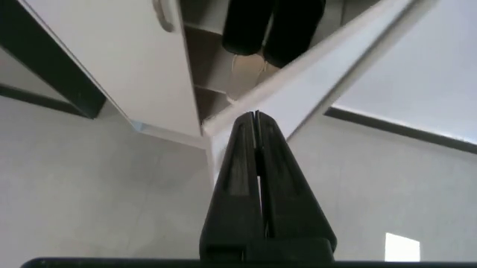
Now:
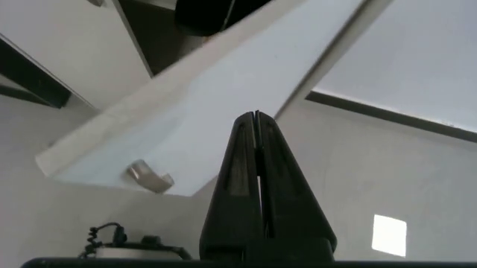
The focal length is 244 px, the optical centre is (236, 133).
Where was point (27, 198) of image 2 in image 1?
[59, 201]
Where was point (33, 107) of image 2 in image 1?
[70, 117]
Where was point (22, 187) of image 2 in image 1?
[55, 190]
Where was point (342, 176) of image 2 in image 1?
[354, 193]
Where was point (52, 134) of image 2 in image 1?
[85, 142]
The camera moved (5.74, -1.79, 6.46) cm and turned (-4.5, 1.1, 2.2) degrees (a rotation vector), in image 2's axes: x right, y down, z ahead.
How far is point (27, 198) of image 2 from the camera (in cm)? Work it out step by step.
Same point in image 1: (59, 201)
Lens distortion: small
Corrected for the turn = (59, 201) rotated by (4.5, -1.1, -2.2) degrees = (58, 188)
Disparity in x = 58 - 27 = 31 px
Pixels from centre = 58 - 236 = -178 px
Depth = (focal length * move right - pixels from centre * move ahead) / disparity = (244 * 5.74 - (-178) * 6.46) / 31 = (1400.56 - (-1149.88)) / 31 = 2550.44 / 31 = 82.3 cm
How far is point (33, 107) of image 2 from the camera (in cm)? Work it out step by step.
Same point in image 1: (70, 117)
Lens distortion: small
Corrected for the turn = (70, 117) rotated by (4.5, -1.1, -2.2) degrees = (61, 104)
Disparity in x = 61 - 33 = 28 px
Pixels from centre = 61 - 236 = -175 px
Depth = (focal length * move right - pixels from centre * move ahead) / disparity = (244 * 5.74 - (-175) * 6.46) / 28 = (1400.56 - (-1130.5)) / 28 = 2531.06 / 28 = 90.4 cm
